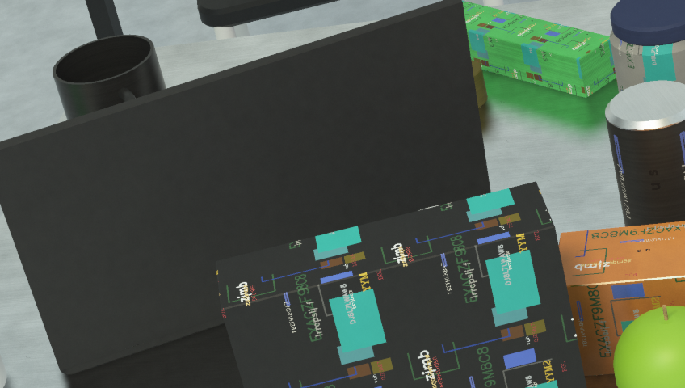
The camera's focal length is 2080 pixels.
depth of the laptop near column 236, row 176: 4.8 ft
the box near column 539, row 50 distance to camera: 5.7 ft
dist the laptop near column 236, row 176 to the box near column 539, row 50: 1.3 ft
